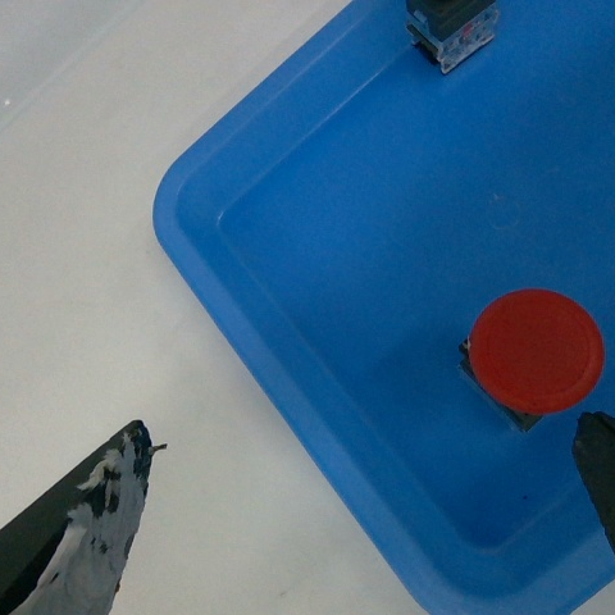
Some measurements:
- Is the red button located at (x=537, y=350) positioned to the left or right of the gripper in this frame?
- right
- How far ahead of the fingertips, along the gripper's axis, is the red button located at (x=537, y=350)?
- about 0.05 m
